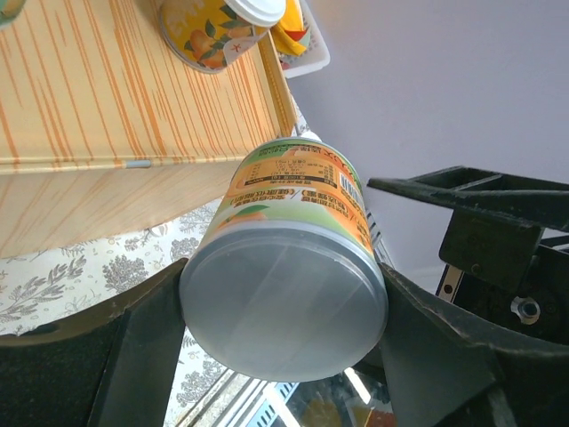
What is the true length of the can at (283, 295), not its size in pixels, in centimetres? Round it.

about 10 cm

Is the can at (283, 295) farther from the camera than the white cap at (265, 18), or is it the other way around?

the white cap

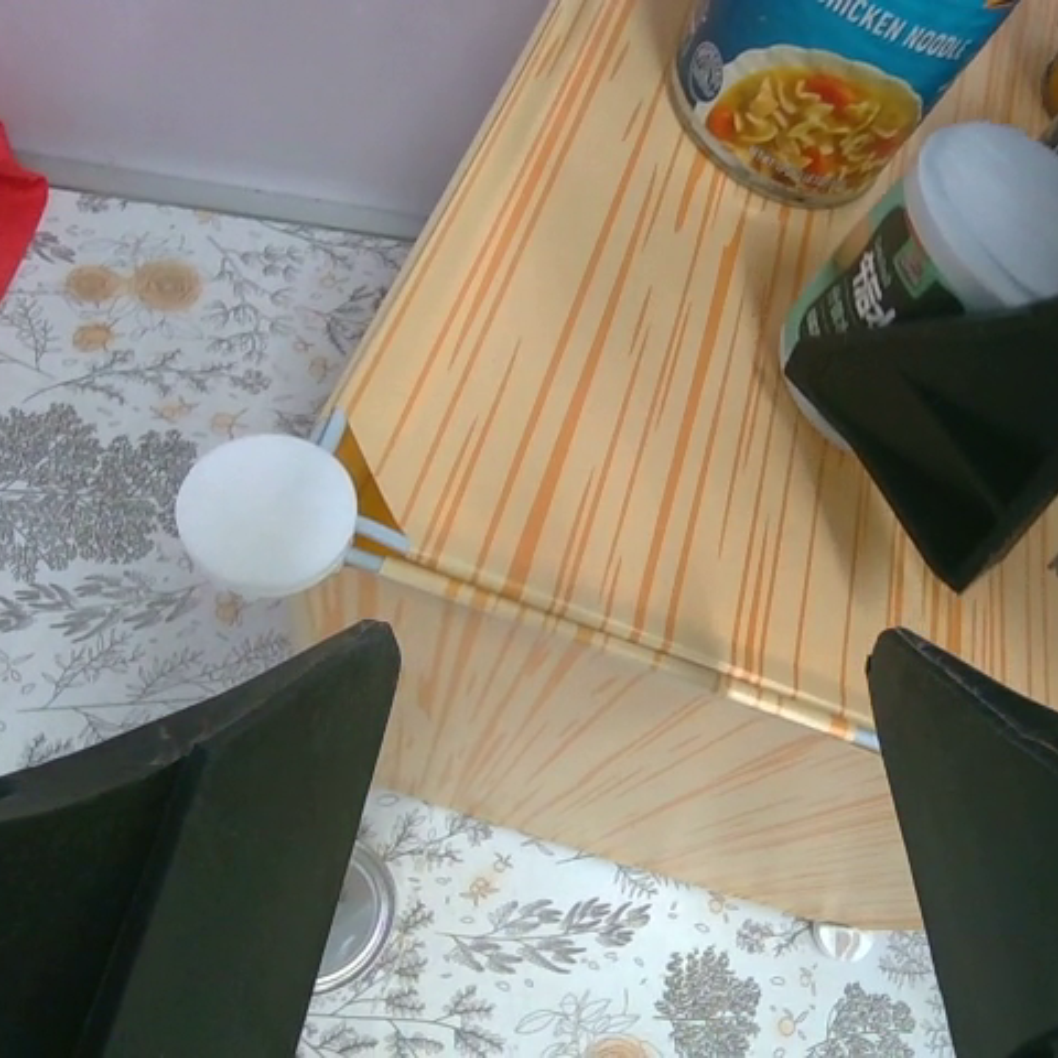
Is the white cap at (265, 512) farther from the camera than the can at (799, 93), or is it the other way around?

the can

